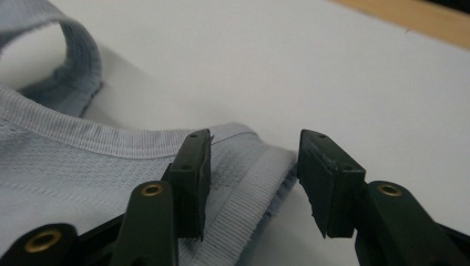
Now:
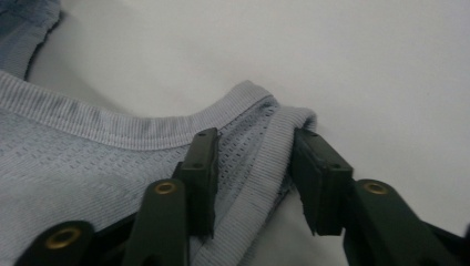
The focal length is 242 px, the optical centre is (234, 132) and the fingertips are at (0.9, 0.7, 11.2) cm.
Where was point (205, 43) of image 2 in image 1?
[210, 101]
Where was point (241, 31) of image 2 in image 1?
[239, 90]
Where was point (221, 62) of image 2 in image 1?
[224, 115]
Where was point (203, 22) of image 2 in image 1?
[208, 85]
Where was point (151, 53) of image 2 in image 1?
[168, 111]
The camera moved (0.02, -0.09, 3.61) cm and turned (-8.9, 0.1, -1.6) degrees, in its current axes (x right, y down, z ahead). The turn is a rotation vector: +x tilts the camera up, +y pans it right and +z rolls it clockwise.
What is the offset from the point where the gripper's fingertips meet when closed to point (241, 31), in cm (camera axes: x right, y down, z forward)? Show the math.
In image 1: (239, 90)
Lens distortion: small
With the camera's turn undone = (239, 90) rotated by (8.9, -0.1, 1.6) degrees = (241, 50)
Parallax in y = 50 - 31 = 19 px
Pixels from centre = 50 - 132 = -82 px
Depth = (focal length × move down - pixels from centre × move ahead) / parallax = (242 × (-0.09) - (-82) × 3.61) / 19 = (-21.78 - (-296.02)) / 19 = 274.24 / 19 = 14.4 cm
Right of the camera = (x - centre x) × depth / focal length = (241 - 234) × 14.4 / 242 = 0.4 cm
Down from the camera = (y - centre y) × depth / focal length = (31 - 132) × 14.4 / 242 = -6.0 cm
Offset = (right, down, depth) - fingertips = (0.4, -6.0, 14.4) - (0.9, 0.7, 11.2) = (-0.5, -6.7, 3.2) cm
Is that point where the fingertips would close? no
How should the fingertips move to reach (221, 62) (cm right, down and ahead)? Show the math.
In image 1: (224, 115)
Lens distortion: small
With the camera's turn undone = (224, 115) rotated by (8.9, -0.1, 1.6) degrees = (224, 76)
Parallax in y = 76 - 62 = 14 px
Pixels from centre = 76 - 132 = -56 px
Depth = (focal length × move down - pixels from centre × move ahead) / parallax = (242 × (-0.09) - (-56) × 3.61) / 14 = (-21.78 - (-202.16)) / 14 = 180.38 / 14 = 12.9 cm
Right of the camera = (x - centre x) × depth / focal length = (221 - 234) × 12.9 / 242 = -0.7 cm
Down from the camera = (y - centre y) × depth / focal length = (62 - 132) × 12.9 / 242 = -3.7 cm
Offset = (right, down, depth) - fingertips = (-0.7, -3.7, 12.9) - (0.9, 0.7, 11.2) = (-1.6, -4.4, 1.7) cm
Is that point where the fingertips would close? no
